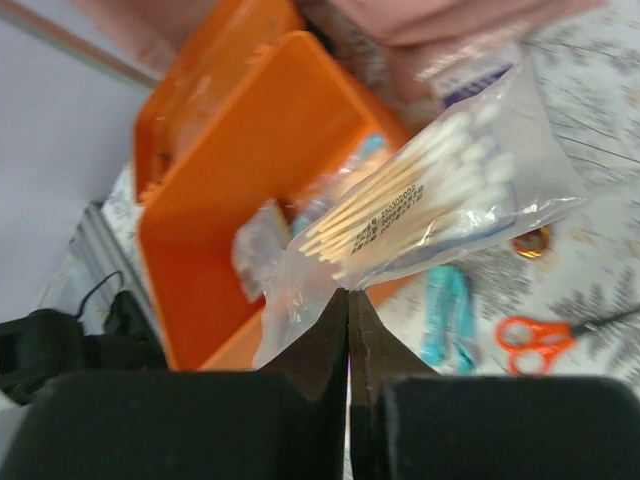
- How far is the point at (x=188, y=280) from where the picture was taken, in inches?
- 14.8 in, roughly.
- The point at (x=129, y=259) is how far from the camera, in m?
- Its depth is about 0.613 m.
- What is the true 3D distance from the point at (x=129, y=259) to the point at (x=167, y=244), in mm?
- Best guess: 263 mm.
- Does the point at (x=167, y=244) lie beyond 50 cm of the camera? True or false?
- false
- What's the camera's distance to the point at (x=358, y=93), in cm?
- Close to 26.4 cm.
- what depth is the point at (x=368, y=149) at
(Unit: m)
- Estimated at 0.377 m.
